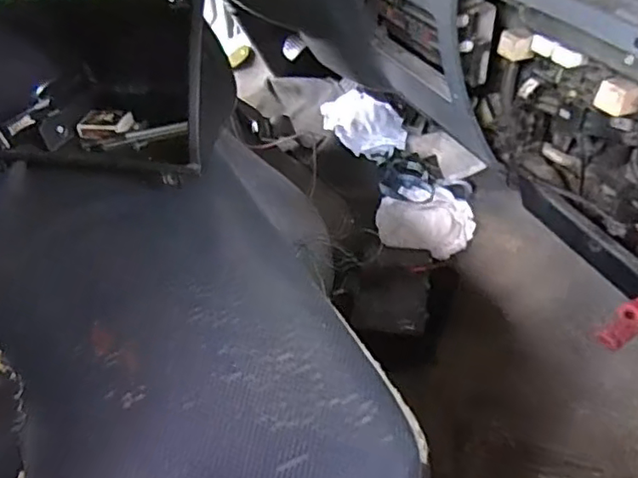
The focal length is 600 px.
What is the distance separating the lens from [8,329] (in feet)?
1.717

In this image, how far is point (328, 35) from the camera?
3.325 ft

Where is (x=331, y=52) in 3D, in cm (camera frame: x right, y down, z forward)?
(1.6, -31.9, 106.6)

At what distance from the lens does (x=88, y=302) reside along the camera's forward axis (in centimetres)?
52.4

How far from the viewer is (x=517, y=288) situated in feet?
3.163

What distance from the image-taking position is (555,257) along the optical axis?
0.990 meters

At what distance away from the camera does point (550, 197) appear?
0.847m

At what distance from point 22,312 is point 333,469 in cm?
32.6

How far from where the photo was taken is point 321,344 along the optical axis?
0.477m

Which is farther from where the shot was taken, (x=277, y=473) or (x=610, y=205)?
(x=610, y=205)

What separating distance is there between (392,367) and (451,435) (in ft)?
0.372

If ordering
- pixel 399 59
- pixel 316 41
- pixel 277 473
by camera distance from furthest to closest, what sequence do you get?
pixel 316 41, pixel 399 59, pixel 277 473

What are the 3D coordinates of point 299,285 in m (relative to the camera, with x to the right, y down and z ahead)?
(-0.020, 0.043, 0.542)

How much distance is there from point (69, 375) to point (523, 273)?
734mm

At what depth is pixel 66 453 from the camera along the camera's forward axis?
1.391ft

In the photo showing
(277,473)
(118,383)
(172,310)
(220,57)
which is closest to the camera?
(277,473)

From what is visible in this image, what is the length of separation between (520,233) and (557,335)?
208mm

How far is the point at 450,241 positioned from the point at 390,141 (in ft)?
0.786

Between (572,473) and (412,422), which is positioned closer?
(412,422)

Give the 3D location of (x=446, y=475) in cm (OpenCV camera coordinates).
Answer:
(15.9, 30.4, 77.6)

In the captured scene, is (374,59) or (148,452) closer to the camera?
(148,452)

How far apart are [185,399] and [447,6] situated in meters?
0.488

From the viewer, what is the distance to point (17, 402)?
46.1 cm
